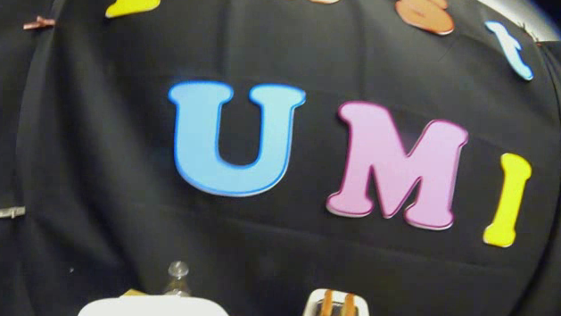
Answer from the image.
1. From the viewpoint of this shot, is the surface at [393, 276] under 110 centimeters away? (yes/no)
Yes.
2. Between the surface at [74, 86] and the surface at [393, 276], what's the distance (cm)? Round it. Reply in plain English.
About 102 centimeters, straight-line.
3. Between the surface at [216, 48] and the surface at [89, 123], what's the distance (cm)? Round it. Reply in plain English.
Just about 40 centimeters.
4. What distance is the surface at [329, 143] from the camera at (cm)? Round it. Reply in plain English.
Close to 66 centimeters.
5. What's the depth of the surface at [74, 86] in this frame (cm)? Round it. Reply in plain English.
It's about 62 centimeters away.
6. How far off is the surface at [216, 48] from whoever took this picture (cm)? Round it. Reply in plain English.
The depth is 67 centimeters.
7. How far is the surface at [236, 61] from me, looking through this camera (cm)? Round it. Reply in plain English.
Estimated at 67 centimeters.
